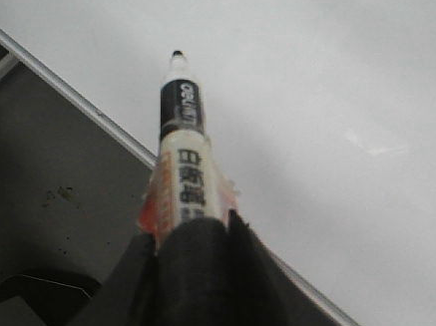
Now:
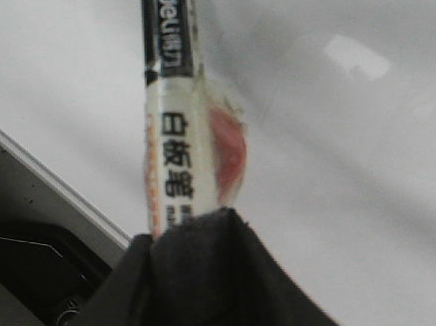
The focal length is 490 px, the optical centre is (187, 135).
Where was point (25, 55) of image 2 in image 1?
[155, 47]
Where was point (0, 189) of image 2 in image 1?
[38, 240]
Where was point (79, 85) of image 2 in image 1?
[191, 63]
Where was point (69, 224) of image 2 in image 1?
[98, 276]
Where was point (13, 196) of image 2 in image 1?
[49, 247]
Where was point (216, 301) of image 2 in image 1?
on the gripper
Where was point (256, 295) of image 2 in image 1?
on the gripper
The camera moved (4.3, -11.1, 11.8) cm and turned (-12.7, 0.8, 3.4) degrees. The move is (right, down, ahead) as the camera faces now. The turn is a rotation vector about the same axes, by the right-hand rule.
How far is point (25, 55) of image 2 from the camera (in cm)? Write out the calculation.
In image 1: (155, 47)
Lens distortion: small
Without the rotation = (155, 47) rotated by (12.7, -0.8, -3.4) degrees = (137, -69)
Parallax in y = -69 - 55 = -124 px
Pixels from centre = -69 - 135 = -204 px
Depth = (focal length * move down - pixels from centre * move ahead) / parallax = (490 * (-11.1) - (-204) * 11.8) / (-124) = (-5439 - (-2407.2)) / (-124) = -3031.8 / (-124) = 24.5 cm
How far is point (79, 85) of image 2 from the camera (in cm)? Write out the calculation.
In image 1: (191, 63)
Lens distortion: small
Without the rotation = (191, 63) rotated by (12.7, -0.8, -3.4) degrees = (176, -54)
Parallax in y = -54 - 85 = -139 px
Pixels from centre = -54 - 135 = -189 px
Depth = (focal length * move down - pixels from centre * move ahead) / parallax = (490 * (-11.1) - (-189) * 11.8) / (-139) = (-5439 - (-2230.2)) / (-139) = -3208.8 / (-139) = 23.1 cm
